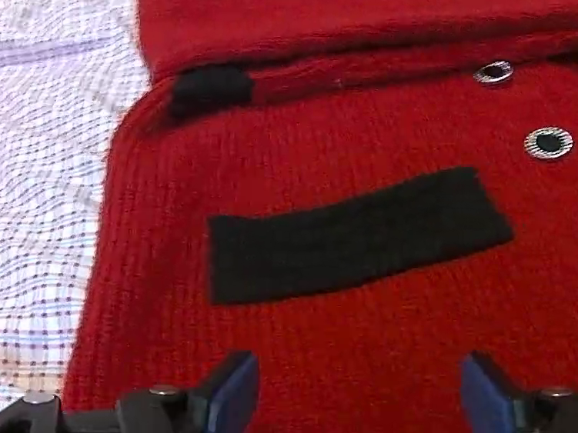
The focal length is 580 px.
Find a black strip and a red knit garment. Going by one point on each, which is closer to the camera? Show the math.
Black strip: at (437, 217), depth ≈ 24.0 cm
Red knit garment: at (355, 432), depth ≈ 18.0 cm
Compare the depths: 18.0 < 24.0
Answer: red knit garment
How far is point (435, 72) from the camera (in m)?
0.323
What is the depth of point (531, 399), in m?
0.104
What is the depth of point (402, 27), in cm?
32.0
